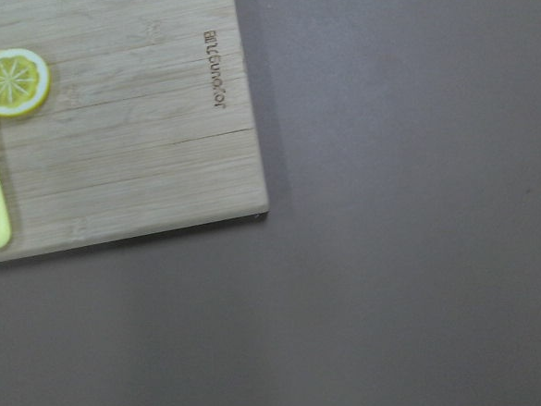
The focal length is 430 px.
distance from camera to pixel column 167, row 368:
12.5 in
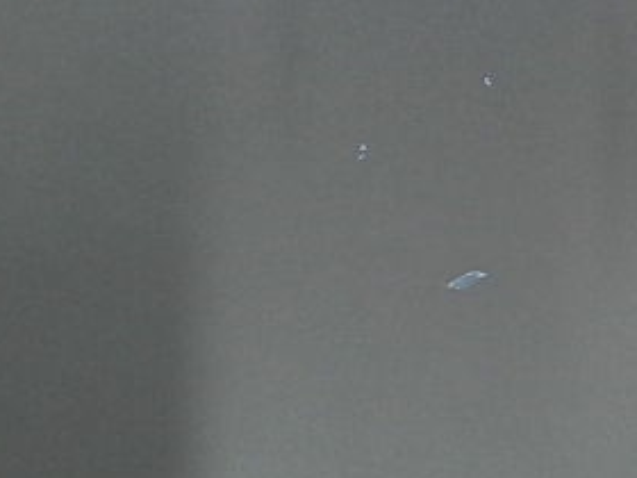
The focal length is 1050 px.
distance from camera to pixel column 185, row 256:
13.4 in
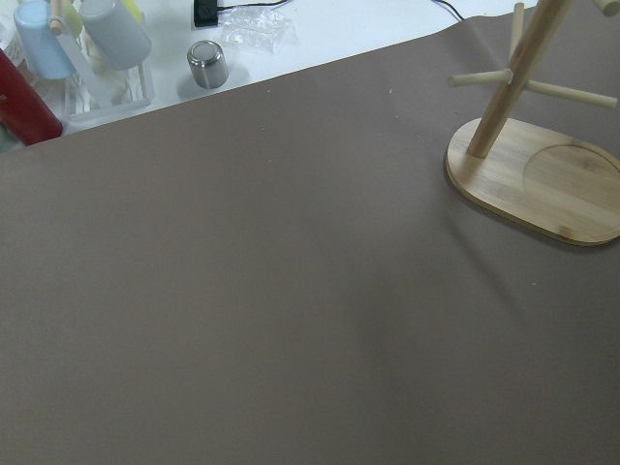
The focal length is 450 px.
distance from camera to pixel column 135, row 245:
20.1 in
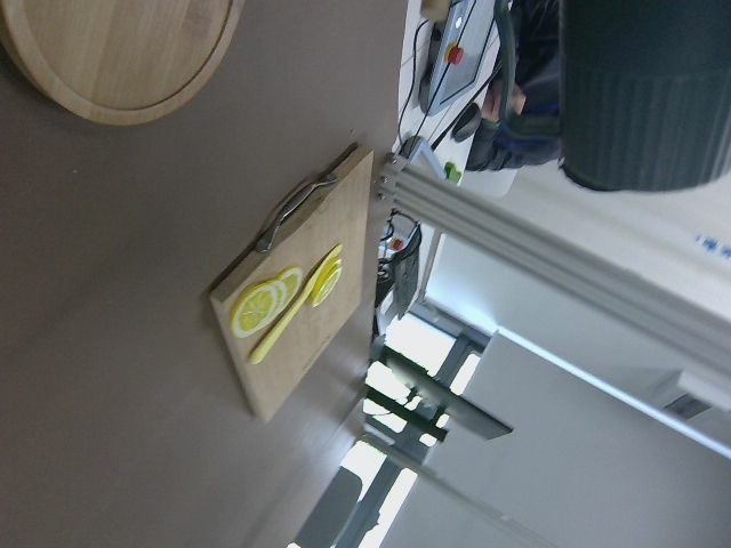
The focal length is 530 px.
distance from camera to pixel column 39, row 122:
9.6 in
